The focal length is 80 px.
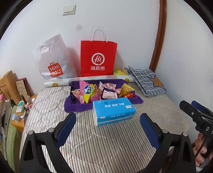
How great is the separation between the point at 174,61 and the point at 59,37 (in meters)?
0.848

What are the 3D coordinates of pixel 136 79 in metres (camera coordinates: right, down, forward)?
(0.204, -0.081, 0.565)

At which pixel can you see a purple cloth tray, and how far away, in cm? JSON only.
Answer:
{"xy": [74, 105], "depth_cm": 30.9}

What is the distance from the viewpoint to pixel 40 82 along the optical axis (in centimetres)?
54.8

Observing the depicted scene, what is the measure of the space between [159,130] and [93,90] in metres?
0.294

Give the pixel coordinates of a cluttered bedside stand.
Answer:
(20, 110)

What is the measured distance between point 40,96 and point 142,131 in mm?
554

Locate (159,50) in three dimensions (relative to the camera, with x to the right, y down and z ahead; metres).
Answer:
(0.497, -0.391, 0.616)

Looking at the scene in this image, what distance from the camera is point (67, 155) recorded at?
0.555 ft

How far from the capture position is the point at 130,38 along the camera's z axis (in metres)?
0.551

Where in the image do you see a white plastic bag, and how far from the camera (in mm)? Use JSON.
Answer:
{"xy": [53, 61], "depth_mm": 372}

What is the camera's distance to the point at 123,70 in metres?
0.670

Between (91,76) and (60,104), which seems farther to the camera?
(91,76)

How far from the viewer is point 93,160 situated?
176mm

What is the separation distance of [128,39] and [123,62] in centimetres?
21.1

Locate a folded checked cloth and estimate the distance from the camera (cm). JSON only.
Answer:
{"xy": [146, 81], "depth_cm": 57.8}

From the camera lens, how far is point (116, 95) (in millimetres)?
447

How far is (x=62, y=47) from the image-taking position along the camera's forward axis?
0.359 m

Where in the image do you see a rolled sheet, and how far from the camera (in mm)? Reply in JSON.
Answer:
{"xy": [86, 78], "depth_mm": 490}

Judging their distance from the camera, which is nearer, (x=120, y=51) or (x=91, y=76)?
(x=91, y=76)

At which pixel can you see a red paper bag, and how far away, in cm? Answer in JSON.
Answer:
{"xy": [98, 58], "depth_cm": 49.3}

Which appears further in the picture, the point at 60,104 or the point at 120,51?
the point at 120,51

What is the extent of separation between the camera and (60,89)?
0.438m
